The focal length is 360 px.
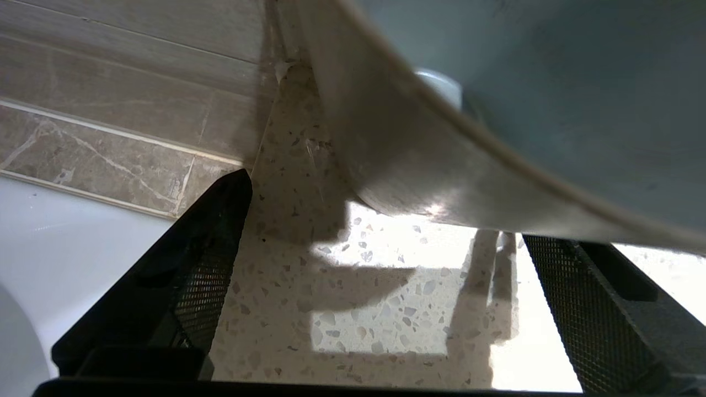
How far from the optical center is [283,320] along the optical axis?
12.8 centimetres

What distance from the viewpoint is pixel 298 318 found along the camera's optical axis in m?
0.13

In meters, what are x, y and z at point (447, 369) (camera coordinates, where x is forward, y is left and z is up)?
(0.129, -0.035, -0.060)

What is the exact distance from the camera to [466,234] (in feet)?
0.44

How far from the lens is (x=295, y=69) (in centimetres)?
14.0

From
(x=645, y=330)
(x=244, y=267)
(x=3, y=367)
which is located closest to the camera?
(x=645, y=330)

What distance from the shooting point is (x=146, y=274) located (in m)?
0.08

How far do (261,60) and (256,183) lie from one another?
50 millimetres

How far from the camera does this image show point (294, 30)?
0.12 m

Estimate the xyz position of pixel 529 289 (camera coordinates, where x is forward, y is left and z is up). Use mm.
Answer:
(134, -67, -33)

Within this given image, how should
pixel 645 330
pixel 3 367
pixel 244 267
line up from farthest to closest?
pixel 3 367
pixel 244 267
pixel 645 330

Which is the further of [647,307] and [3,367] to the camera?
[3,367]

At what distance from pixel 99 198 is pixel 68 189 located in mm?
39

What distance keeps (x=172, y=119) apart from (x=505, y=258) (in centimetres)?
39.1

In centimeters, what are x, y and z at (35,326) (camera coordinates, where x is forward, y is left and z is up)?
(34.2, 30.9, -12.0)

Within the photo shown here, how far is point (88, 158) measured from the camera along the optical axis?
0.40 m

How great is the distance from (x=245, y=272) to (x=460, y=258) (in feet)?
0.26

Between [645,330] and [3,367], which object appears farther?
[3,367]

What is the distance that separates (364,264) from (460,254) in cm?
3.7

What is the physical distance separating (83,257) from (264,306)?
12.82 inches

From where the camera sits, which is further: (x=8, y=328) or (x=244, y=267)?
(x=8, y=328)

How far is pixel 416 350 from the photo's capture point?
12.9 cm

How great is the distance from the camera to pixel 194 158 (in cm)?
40.2
